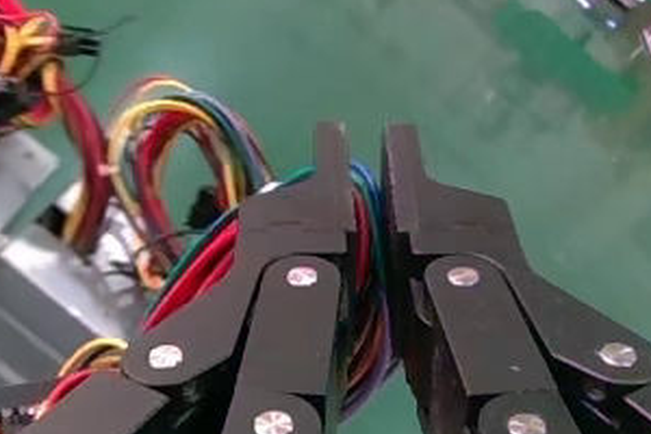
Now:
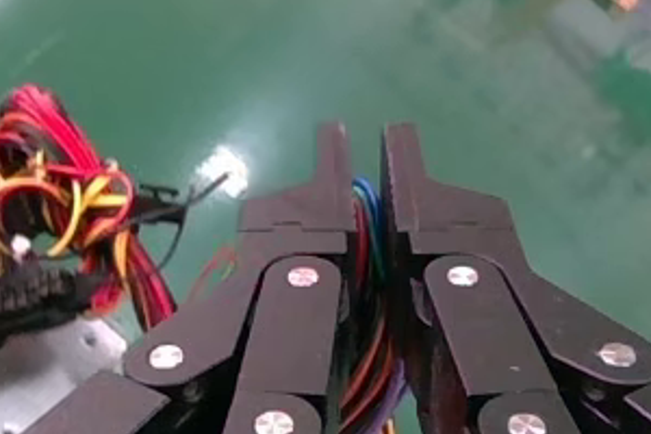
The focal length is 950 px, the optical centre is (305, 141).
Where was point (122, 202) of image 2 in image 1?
[48, 41]
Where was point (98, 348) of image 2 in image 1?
[36, 162]
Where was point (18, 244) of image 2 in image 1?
out of view
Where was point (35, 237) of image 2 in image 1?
out of view
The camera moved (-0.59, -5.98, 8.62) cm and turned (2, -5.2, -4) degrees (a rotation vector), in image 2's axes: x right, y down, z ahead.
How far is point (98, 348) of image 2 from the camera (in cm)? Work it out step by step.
Match in image 1: (36, 162)
Lens distortion: small
Without the rotation = (36, 162) rotated by (-2, 5.2, 4) degrees = (125, 179)
Shift in y = 179 - 348 = -169 px
Pixels from centre = 179 - 141 = 38 px
Depth = (focal length * move down - pixels from centre * move ahead) / shift = (950 * (-5.98) - 38 * 8.62) / (-169) = (-5681 - 327.56) / (-169) = -6008.56 / (-169) = 35.6 cm
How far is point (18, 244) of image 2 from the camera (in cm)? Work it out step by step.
Match in image 1: out of view, so can't triangulate
Depth by eye ≈ 32.5 cm
